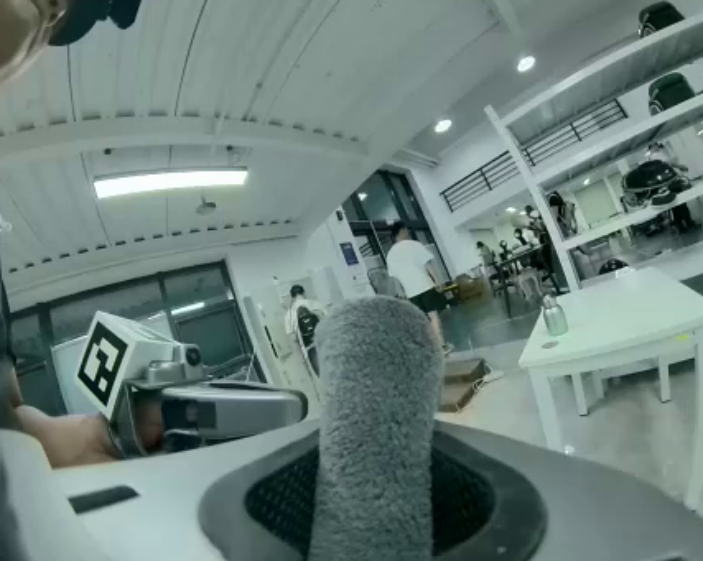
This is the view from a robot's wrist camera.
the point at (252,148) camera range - 7.2 ft
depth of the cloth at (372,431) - 0.2 ft
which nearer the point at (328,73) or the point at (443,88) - the point at (328,73)
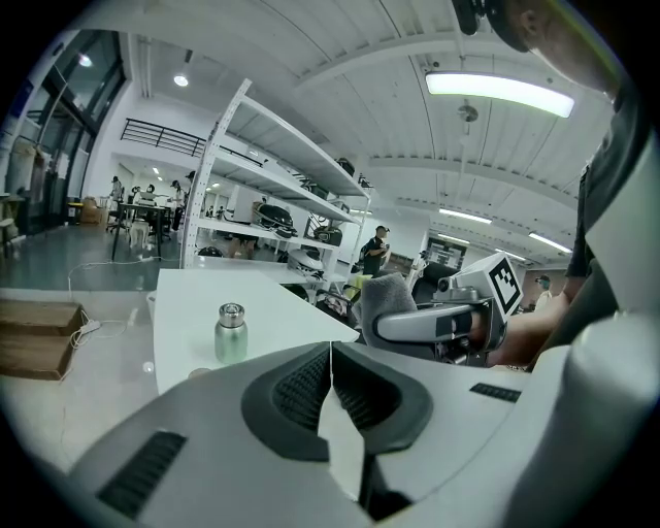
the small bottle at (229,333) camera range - 0.9 ft
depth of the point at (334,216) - 6.7 ft
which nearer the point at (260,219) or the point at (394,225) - the point at (260,219)
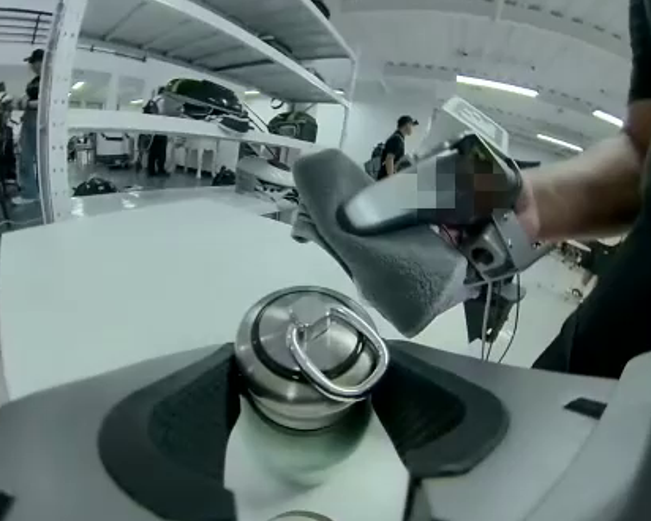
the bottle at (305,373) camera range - 0.2 ft
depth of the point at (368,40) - 8.8 ft
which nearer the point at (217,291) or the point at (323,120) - the point at (217,291)
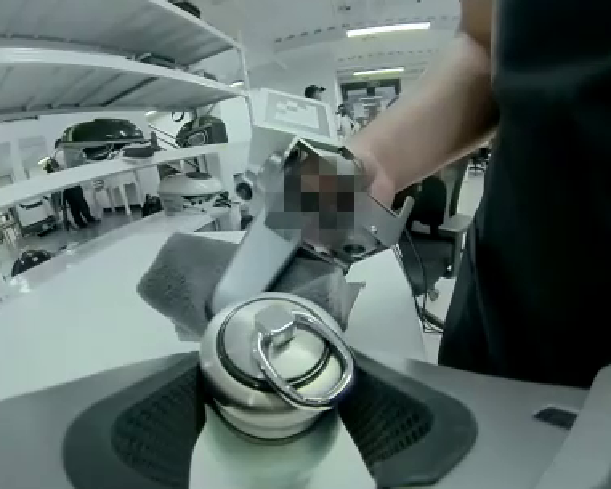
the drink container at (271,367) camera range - 0.2 ft
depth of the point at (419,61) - 14.8 ft
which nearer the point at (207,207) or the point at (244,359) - the point at (244,359)
